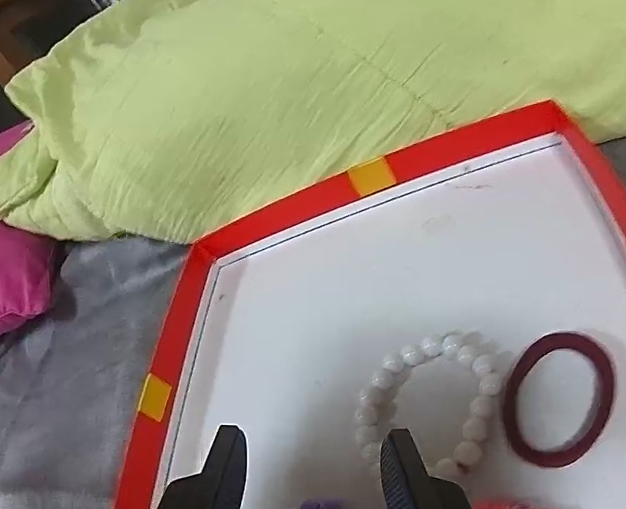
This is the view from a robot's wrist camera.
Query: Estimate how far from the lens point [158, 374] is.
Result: 27.0 cm.
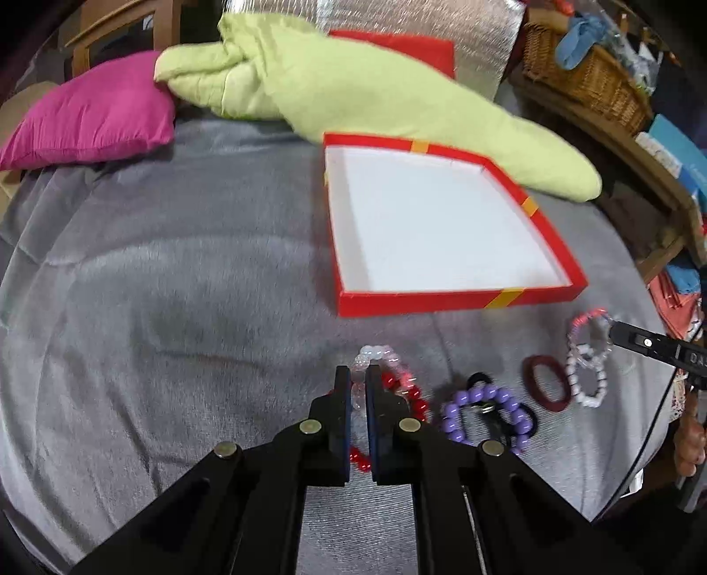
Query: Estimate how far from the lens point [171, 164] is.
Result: 31.0 cm.
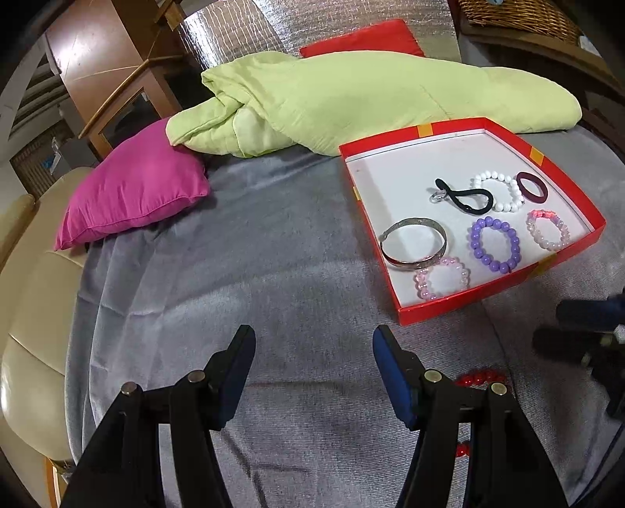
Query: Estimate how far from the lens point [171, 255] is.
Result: 37.3 cm.
